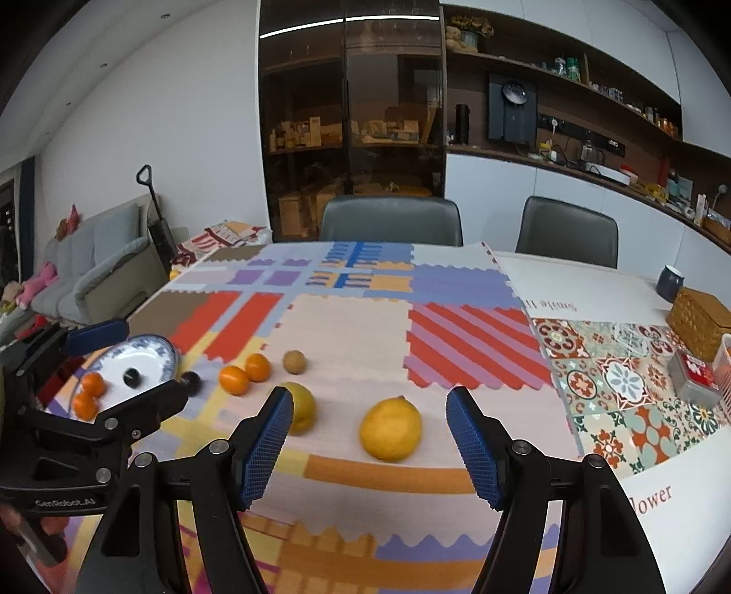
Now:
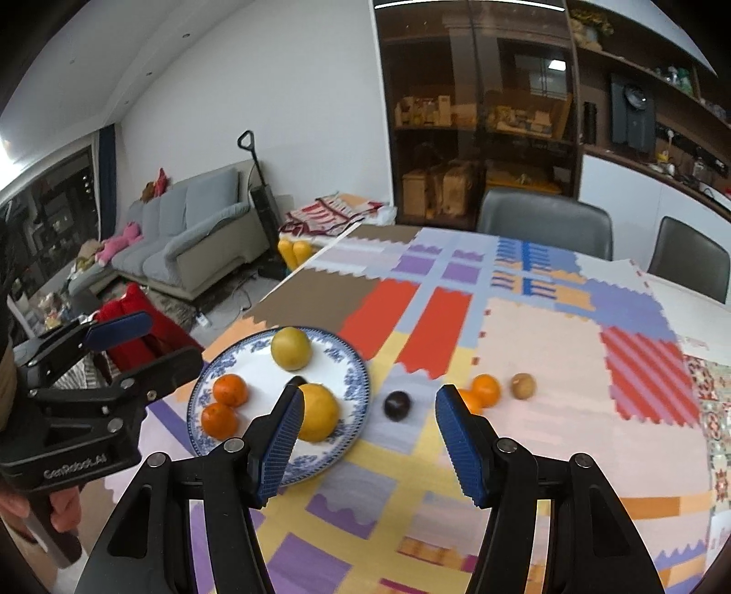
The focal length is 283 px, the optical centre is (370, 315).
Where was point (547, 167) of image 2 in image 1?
[422, 173]
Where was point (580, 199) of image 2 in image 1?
[445, 197]
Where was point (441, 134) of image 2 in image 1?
[316, 154]
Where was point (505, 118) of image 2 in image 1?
[377, 131]
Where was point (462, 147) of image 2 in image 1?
[335, 165]
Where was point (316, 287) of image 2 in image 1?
[165, 305]
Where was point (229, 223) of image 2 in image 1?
[130, 258]
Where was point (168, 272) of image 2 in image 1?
[79, 311]
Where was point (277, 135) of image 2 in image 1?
[172, 167]
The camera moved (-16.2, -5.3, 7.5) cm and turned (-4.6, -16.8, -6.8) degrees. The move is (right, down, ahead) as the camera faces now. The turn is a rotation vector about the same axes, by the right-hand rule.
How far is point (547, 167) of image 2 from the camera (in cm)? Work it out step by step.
Match in image 1: (422, 173)
Lens distortion: too large to triangulate
Estimated depth: about 98.0 cm
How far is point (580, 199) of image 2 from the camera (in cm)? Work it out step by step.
Match in image 1: (445, 197)
Lens distortion: too large to triangulate
Estimated depth: about 80.4 cm
